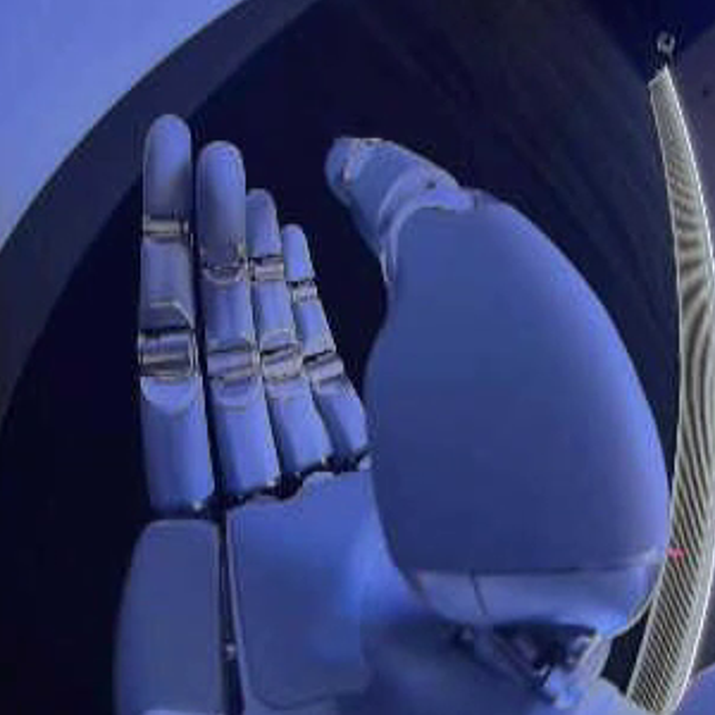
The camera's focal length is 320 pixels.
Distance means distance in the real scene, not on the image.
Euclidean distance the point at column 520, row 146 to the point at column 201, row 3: 1139 mm.
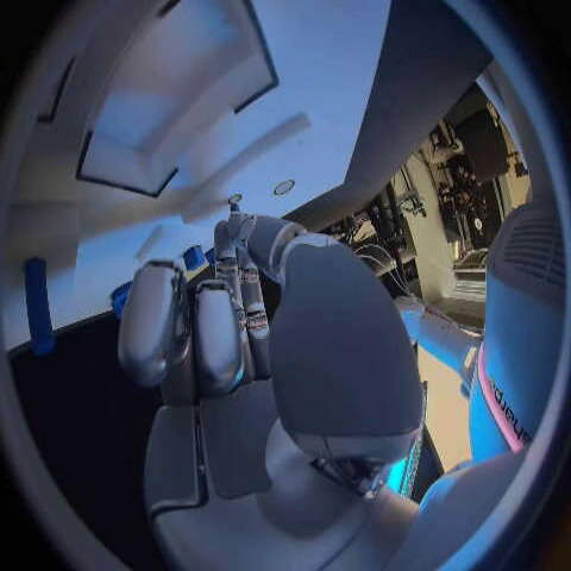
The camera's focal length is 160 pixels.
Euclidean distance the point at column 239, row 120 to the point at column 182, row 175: 43 mm.
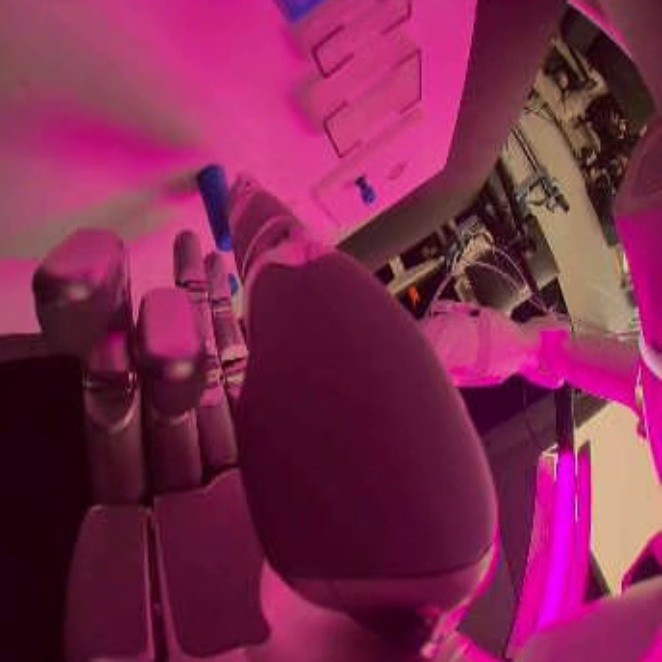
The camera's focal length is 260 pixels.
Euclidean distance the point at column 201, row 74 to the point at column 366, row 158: 150 mm.
